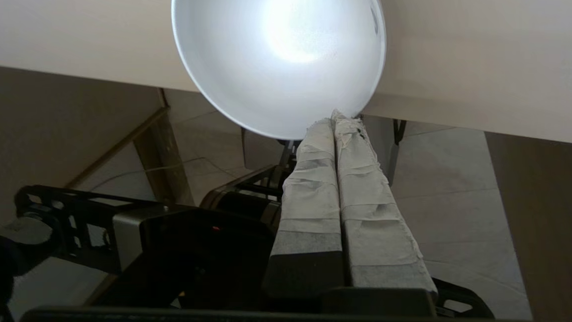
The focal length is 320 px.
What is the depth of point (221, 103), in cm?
19.5
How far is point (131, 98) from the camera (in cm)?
136.6
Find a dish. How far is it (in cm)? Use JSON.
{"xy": [278, 48], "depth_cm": 20.9}
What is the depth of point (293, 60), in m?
0.211
